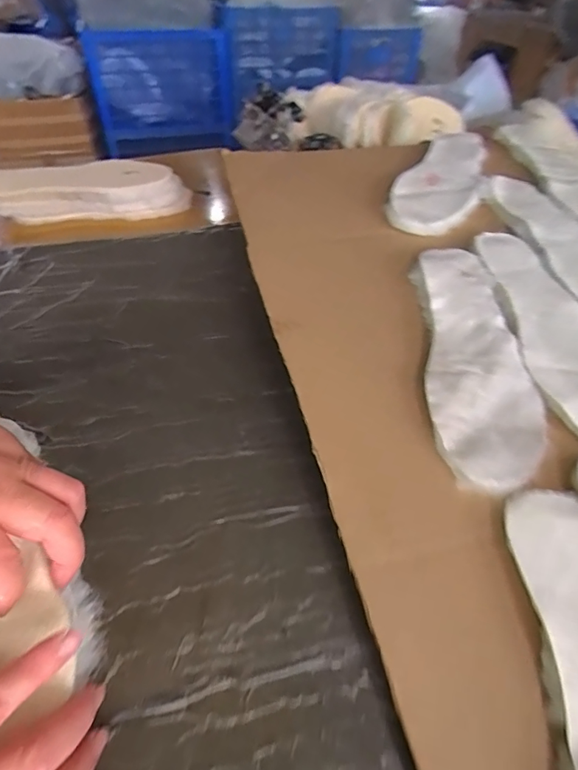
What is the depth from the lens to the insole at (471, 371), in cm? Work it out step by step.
Opposite edges: (449, 249), (507, 494)
Actual span across the view ≈ 23.0 cm
Span in the image = √((507 - 449)² + (494 - 249)²) = 252 px
Focal length ≈ 440 px
Depth = focal length × actual span / span in the image = 440 × 23.0 / 252 = 40.2 cm
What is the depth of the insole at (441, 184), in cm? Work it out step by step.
Opposite edges: (481, 137), (394, 227)
Actual span across the view ≈ 17.0 cm
Span in the image = √((481 - 394)² + (227 - 137)²) = 125 px
Depth = focal length × actual span / span in the image = 440 × 17.0 / 125 = 59.8 cm
